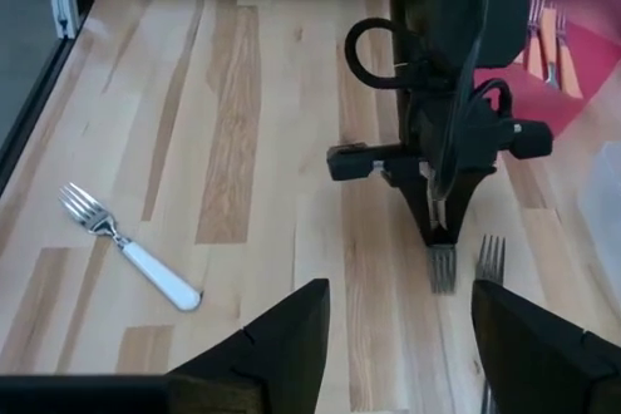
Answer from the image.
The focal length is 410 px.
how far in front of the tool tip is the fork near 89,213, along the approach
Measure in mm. 254 millimeters
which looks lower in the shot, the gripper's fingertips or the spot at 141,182 the gripper's fingertips
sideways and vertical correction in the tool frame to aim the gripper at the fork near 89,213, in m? 0.264 meters left; 0.061 meters down
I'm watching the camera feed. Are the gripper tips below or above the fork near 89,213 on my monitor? below
